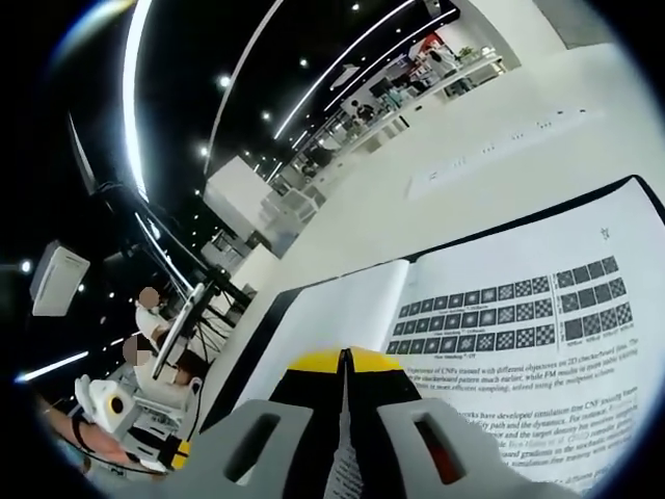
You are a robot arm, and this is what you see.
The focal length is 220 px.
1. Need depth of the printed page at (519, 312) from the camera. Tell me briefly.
6.8cm or so.
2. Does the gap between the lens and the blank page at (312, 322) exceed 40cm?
No
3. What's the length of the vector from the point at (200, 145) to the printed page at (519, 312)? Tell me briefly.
Straight line: 430.2cm.
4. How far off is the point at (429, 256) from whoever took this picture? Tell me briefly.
Around 14.1cm.
